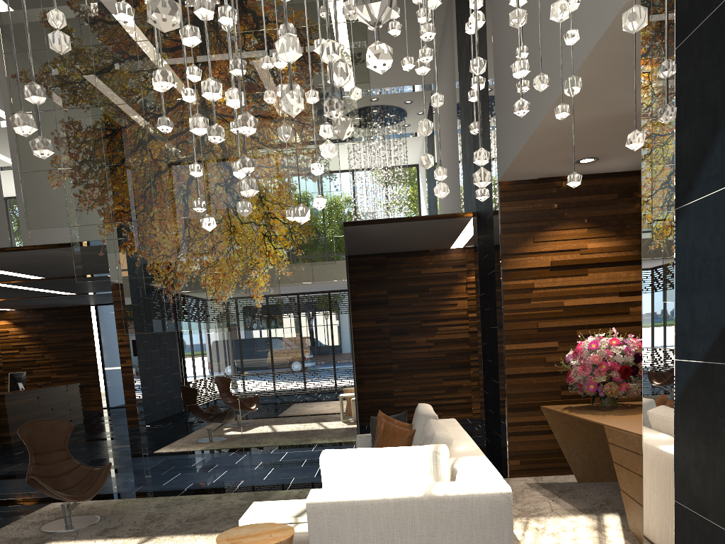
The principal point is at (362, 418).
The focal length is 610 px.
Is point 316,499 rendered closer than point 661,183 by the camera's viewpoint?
No

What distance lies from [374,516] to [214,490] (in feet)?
12.0

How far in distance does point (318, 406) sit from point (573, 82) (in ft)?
19.7

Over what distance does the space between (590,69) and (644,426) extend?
78.0 inches

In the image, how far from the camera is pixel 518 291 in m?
5.74

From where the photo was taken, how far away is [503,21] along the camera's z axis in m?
5.00

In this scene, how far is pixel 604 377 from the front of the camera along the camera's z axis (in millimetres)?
4814

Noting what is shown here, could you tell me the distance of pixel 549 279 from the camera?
5.71 meters

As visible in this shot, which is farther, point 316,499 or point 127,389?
point 127,389

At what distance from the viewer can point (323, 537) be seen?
10.1ft

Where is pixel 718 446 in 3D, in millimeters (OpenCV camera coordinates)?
(1206, 94, 2065)

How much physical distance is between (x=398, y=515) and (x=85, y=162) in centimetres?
531

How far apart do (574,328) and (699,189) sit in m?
3.77

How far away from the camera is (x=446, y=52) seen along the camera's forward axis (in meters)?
6.76

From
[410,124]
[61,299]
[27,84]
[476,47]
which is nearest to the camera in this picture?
[27,84]

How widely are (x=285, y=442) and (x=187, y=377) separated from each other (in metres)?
1.42

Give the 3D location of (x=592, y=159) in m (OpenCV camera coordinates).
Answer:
(1.92, -2.17, 5.11)

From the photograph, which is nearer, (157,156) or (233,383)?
(157,156)

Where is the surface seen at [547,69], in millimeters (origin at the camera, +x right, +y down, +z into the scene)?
(1155, -2181, 3809)

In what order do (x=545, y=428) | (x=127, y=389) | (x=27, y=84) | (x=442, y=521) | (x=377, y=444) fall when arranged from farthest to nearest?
1. (x=127, y=389)
2. (x=545, y=428)
3. (x=377, y=444)
4. (x=442, y=521)
5. (x=27, y=84)

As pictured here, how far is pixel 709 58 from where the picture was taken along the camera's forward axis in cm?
198

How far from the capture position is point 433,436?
12.4 feet

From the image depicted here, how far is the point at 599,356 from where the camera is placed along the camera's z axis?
4837 millimetres
